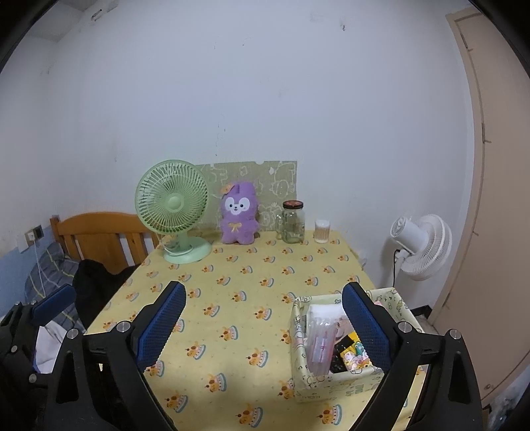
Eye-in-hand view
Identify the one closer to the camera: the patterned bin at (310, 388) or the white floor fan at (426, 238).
patterned bin
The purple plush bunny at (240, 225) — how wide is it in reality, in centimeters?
12.1
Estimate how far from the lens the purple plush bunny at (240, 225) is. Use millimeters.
698
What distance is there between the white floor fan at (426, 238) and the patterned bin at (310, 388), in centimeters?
74.8
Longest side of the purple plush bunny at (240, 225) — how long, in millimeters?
218
